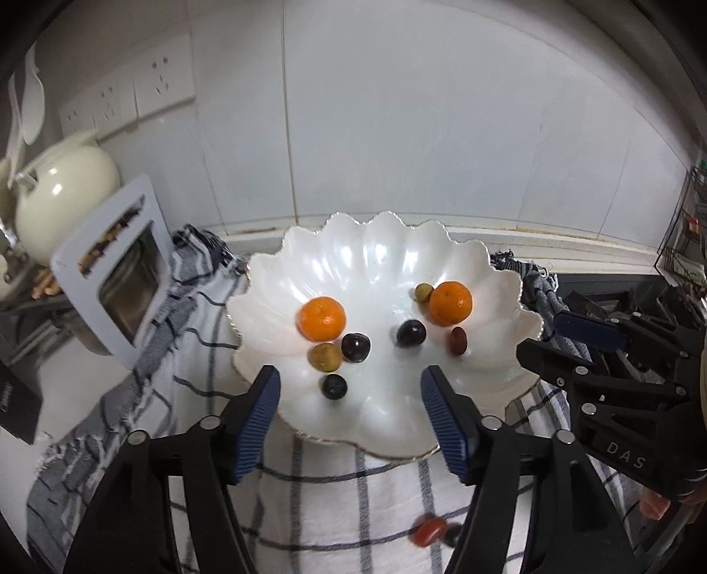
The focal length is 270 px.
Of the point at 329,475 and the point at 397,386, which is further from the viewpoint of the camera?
the point at 397,386

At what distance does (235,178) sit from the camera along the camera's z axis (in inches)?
11.63

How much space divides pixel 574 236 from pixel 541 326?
1.162 feet

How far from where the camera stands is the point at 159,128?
22.4 centimetres

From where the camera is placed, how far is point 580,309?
0.235 meters

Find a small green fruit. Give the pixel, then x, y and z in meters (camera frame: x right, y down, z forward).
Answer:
(424, 292), at (0.082, -0.008, 0.292)

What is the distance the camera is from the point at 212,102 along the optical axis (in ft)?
0.721

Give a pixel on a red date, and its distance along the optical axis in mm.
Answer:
(458, 341), 252 mm

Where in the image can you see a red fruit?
[429,534]

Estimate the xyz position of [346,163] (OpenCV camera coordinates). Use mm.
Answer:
(-5, -164, 298)

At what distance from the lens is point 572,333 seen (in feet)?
0.450

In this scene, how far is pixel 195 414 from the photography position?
20.8cm

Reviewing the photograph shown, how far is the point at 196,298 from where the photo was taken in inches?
11.51

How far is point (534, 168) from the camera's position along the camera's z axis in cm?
29.6

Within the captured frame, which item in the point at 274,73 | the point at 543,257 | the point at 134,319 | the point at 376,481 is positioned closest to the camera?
the point at 376,481

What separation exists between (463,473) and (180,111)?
393 millimetres

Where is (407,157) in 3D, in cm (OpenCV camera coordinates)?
(7.0, -17.5, 29.6)

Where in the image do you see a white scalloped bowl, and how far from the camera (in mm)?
[376,247], 333 mm

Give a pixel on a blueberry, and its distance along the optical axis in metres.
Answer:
(335,387), 0.217 metres

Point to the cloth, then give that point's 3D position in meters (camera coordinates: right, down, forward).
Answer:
[309,508], at (-0.031, 0.159, 0.161)

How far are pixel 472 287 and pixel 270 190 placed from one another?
0.273m

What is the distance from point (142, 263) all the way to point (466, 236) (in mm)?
447

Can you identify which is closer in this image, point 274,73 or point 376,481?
point 376,481
